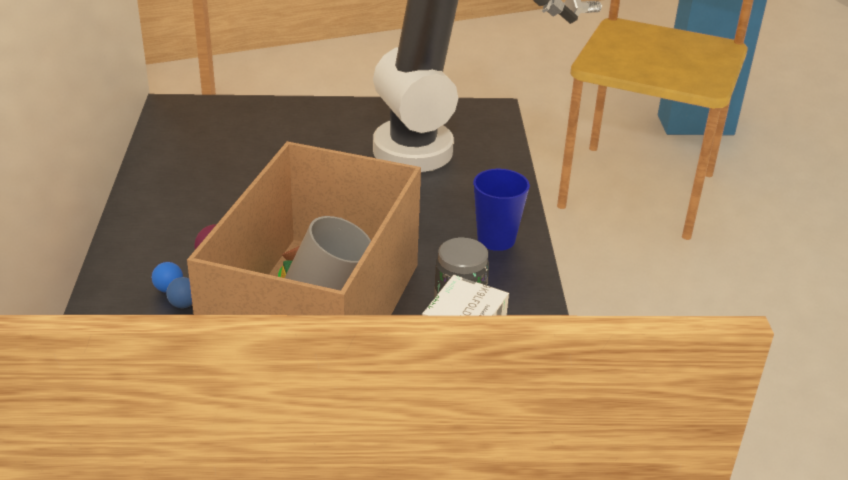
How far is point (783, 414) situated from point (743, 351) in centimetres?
183.2

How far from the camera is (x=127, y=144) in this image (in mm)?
1768

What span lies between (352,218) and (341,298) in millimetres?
325

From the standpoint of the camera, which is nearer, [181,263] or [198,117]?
[181,263]

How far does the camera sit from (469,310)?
1.095 m

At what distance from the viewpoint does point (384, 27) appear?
13.503ft

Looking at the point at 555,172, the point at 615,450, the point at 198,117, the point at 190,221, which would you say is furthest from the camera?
the point at 555,172

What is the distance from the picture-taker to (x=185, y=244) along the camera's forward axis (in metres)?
1.545

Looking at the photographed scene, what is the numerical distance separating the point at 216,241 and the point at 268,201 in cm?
15.7

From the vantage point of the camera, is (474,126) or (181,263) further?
(474,126)

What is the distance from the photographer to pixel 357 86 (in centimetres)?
372.7

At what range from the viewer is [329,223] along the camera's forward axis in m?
1.330

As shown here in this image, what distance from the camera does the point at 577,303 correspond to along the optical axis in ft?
9.021

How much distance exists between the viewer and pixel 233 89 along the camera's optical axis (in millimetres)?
3675

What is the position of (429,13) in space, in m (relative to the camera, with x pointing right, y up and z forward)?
(0.009, 0.353, 1.605)

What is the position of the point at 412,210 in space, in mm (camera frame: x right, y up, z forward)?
(-16, 41, 1427)

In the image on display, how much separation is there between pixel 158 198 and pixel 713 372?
3.625 ft
